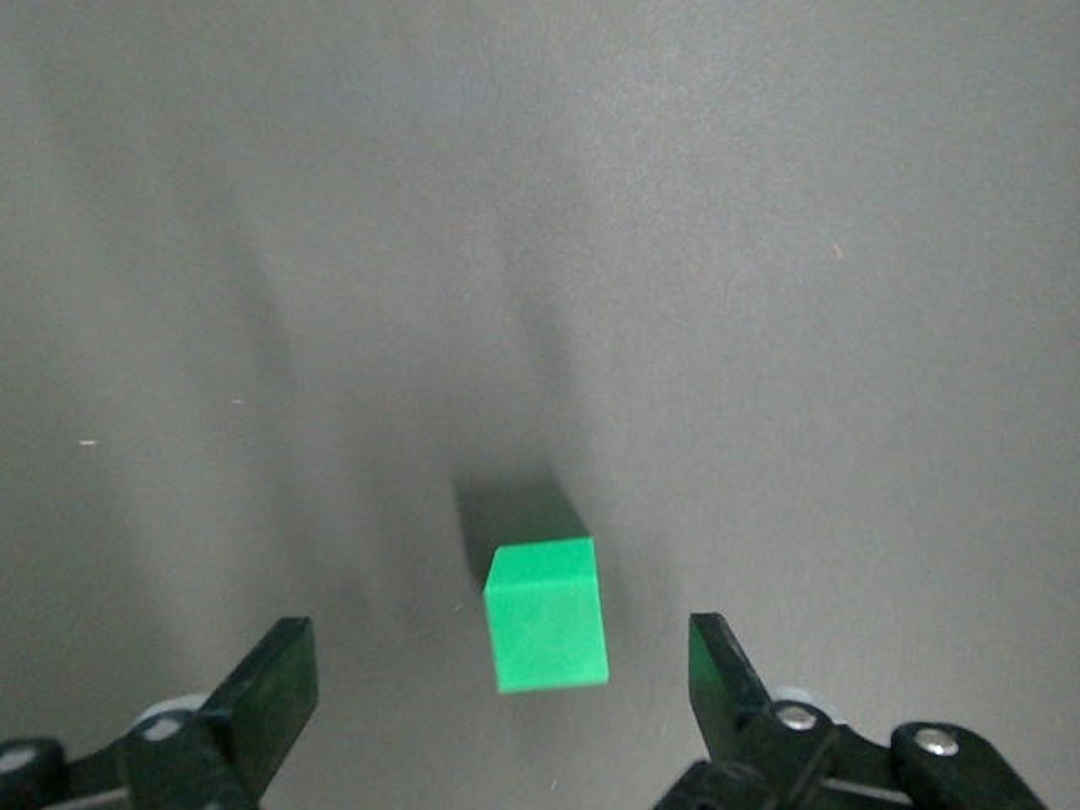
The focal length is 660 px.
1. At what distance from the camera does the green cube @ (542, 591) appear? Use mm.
201 mm from the camera.
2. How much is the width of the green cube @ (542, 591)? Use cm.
Best guess: 3.4 cm.
